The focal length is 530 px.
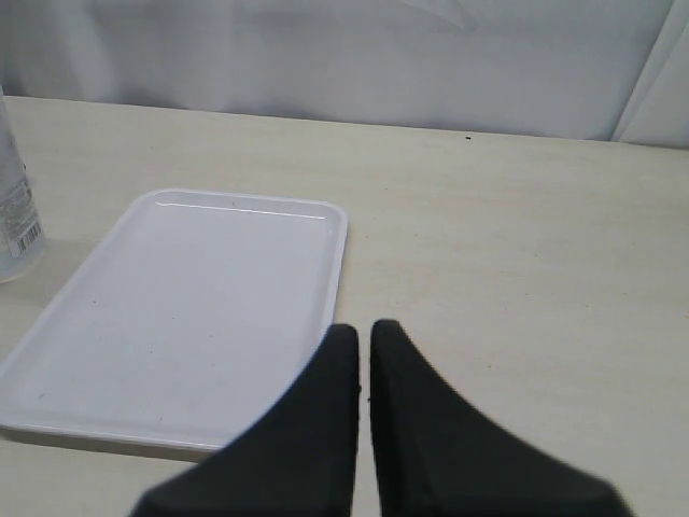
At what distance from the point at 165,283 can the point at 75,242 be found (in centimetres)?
10.7

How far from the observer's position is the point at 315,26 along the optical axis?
0.64 m

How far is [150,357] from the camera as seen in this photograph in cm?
36.9

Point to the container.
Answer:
(13, 206)

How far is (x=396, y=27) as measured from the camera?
0.63m

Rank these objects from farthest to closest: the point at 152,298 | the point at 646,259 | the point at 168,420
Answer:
the point at 646,259 > the point at 152,298 > the point at 168,420

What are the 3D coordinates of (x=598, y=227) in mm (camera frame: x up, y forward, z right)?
(11, 530, 252)

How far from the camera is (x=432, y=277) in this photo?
1.495 ft

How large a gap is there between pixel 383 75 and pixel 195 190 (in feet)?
0.94

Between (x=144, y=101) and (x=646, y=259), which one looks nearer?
(x=646, y=259)

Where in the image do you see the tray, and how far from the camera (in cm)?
(195, 312), 40.6 cm

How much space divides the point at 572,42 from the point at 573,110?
0.09 m

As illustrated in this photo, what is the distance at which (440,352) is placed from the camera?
15.21 inches

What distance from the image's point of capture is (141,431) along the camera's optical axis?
32.0cm

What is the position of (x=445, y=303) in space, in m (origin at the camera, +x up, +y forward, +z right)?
(-0.052, 0.430, 0.083)

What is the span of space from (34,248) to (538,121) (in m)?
0.58

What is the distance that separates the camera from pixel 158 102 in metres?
0.74

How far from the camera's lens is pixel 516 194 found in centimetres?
57.8

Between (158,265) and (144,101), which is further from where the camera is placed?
(144,101)
